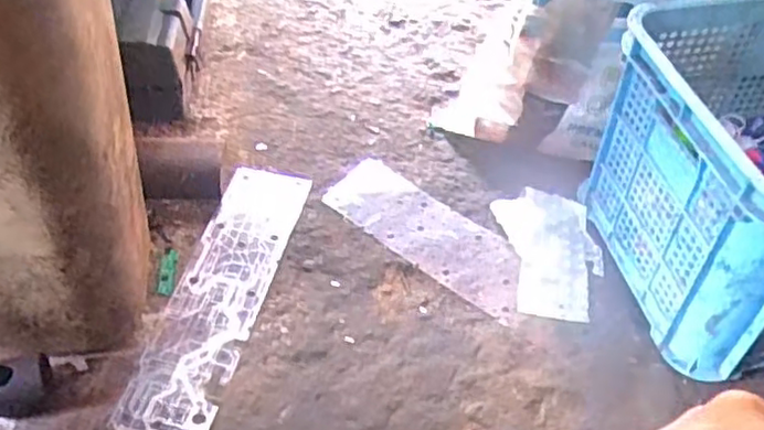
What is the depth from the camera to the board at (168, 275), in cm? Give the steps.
Edge pixels: (170, 248), (164, 296)
Physical size across the line of sight ≈ 6.4 cm
Size in pixels = √((170 − 164)² + (296 − 248)²) = 48 px
Focal length ≈ 730 px
Distance from the camera = focal length × physical size ÷ size in pixels = 730 × 6.4 ÷ 48 = 97.3 cm
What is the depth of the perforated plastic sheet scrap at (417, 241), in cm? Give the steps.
Edge pixels: (327, 190), (518, 315)
Physical size across the line of sight ≈ 31.6 cm
Size in pixels = √((518 − 327)² + (315 − 190)²) = 228 px
Distance from the camera = focal length × physical size ÷ size in pixels = 730 × 31.6 ÷ 228 = 101.2 cm
